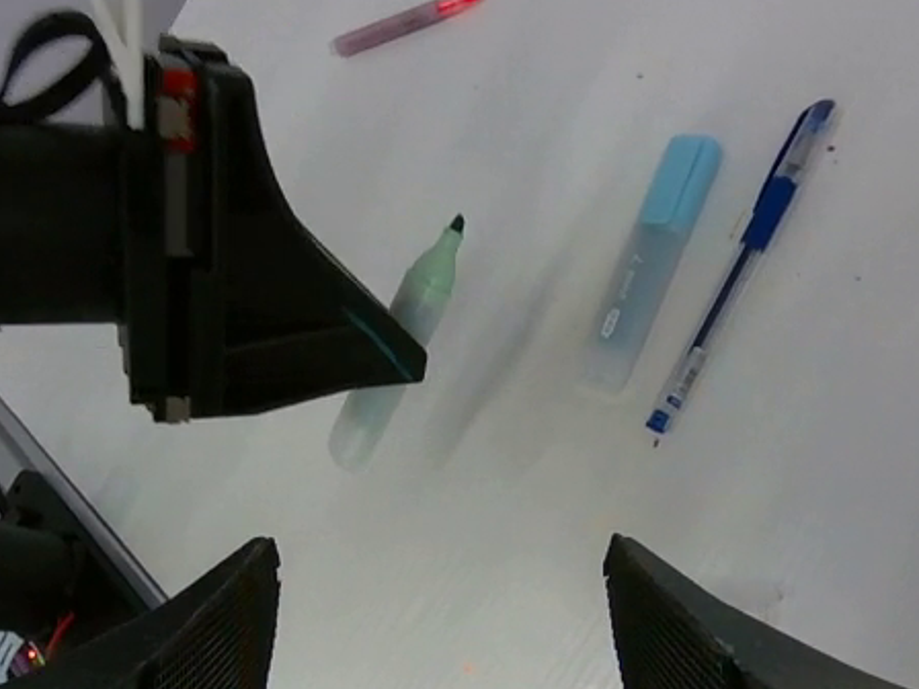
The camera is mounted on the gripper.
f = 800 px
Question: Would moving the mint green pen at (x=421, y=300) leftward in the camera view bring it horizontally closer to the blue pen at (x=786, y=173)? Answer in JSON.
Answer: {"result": "no"}

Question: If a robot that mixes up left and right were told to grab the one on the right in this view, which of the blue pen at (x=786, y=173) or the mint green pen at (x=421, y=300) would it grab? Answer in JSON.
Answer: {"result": "the mint green pen"}

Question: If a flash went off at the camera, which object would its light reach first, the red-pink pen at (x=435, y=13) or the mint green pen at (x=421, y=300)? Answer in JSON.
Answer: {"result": "the mint green pen"}

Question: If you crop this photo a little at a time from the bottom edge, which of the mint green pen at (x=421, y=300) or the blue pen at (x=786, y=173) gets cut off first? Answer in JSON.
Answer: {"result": "the mint green pen"}

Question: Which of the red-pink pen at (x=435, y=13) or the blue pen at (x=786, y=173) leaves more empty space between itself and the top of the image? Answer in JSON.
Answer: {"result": "the blue pen"}

